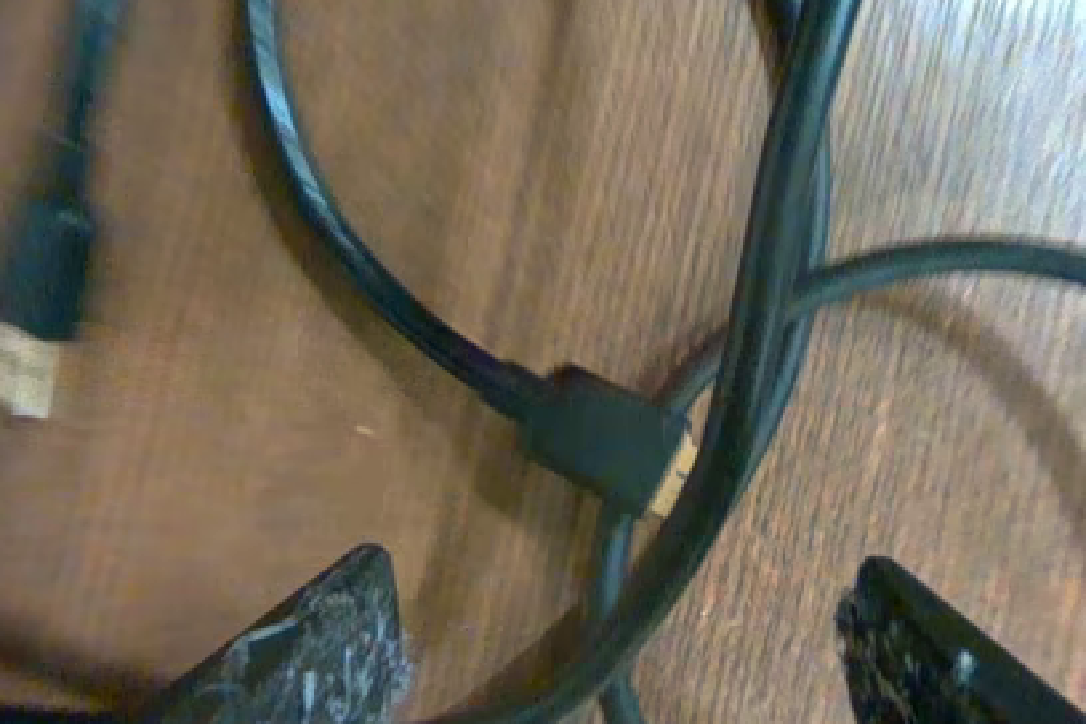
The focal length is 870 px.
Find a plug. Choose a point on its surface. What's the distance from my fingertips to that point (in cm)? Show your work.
Where the fingertips would meet: at (632, 597), depth ≈ 9.5 cm
Plug: at (33, 320), depth ≈ 13.0 cm
Forward = object depth − fingertip depth = 13.0 − 9.5 = 3.5 cm
Right of the fingertips ≈ -9.1 cm
Down from the fingertips ≈ -2.9 cm
Total distance = √(forward² + right² + down²) = √(3.5² + (-9.1)² + (-2.9)²) = 10.2 cm
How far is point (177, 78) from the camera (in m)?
0.137
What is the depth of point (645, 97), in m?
0.140
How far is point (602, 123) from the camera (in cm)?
13.9
